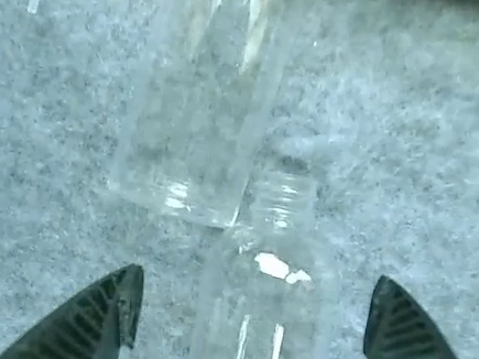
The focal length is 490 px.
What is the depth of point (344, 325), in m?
0.170
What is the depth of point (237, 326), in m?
0.177
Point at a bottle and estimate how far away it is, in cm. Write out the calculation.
Position in the image: (264, 322)
Endpoints: (198, 307), (329, 327)
Apparent span = √((329 − 198)² + (327 − 307)²) = 133 px
Actual span ≈ 4.6 cm
Depth = focal length × actual span / apparent span = 490 × 4.6 / 133 = 16.9 cm
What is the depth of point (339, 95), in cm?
16.5
